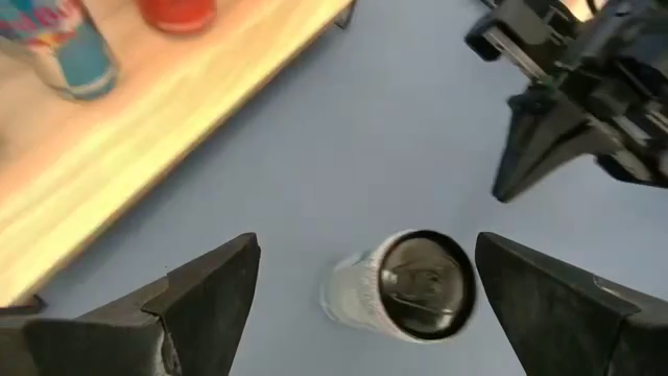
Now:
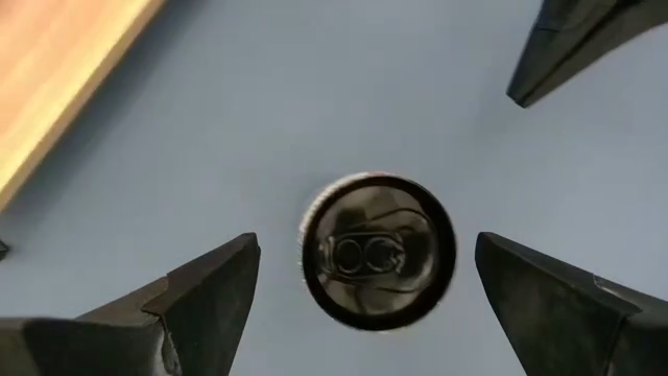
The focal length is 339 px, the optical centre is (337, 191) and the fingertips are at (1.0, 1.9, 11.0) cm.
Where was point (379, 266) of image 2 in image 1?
[426, 292]
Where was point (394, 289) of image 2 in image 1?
[437, 314]
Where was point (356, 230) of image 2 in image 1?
[409, 267]
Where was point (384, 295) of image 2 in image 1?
[431, 317]
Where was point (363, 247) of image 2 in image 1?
[416, 281]
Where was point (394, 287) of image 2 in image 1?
[437, 313]
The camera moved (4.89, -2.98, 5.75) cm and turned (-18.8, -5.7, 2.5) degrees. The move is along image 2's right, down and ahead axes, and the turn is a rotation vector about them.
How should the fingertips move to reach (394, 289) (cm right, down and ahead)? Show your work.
In image 1: (437, 314)
Lens distortion: small
Corrected for the turn = (437, 314) rotated by (18.8, 5.7, -2.5) degrees = (471, 195)
Parallax in y = 195 - 289 = -94 px
Pixels from centre = 195 - 191 = 4 px
Depth = (focal length * move down - pixels from centre * move ahead) / parallax = (339 * (-2.98) - 4 * 5.75) / (-94) = (-1010.22 - 23) / (-94) = -1033.22 / (-94) = 11.0 cm
Right of the camera = (x - centre x) * depth / focal length = (394 - 337) * 11.0 / 339 = 1.8 cm
Down from the camera = (y - centre y) * depth / focal length = (289 - 191) * 11.0 / 339 = 3.2 cm
From the fingertips = (right, down, depth) - fingertips = (1.8, 3.2, 11.0) - (1.0, 1.9, 11.0) = (0.8, 1.3, 0.0) cm
Between the fingers? maybe
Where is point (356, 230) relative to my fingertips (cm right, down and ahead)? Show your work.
In image 1: (409, 267)
Lens distortion: small
Corrected for the turn = (409, 267) rotated by (18.8, 5.7, -2.5) degrees = (445, 151)
Parallax in x = 445 - 356 = 89 px
Pixels from centre = 445 - 337 = 108 px
Depth = (focal length * move right - pixels from centre * move ahead) / parallax = (339 * 4.89 - 108 * 5.75) / 89 = (1657.71 - 621) / 89 = 1036.71 / 89 = 11.6 cm
Right of the camera = (x - centre x) * depth / focal length = (356 - 337) * 11.6 / 339 = 0.7 cm
Down from the camera = (y - centre y) * depth / focal length = (230 - 191) * 11.6 / 339 = 1.3 cm
From the fingertips = (right, down, depth) - fingertips = (0.7, 1.3, 11.6) - (1.0, 1.9, 11.0) = (-0.3, -0.6, 0.6) cm
Between the fingers? maybe
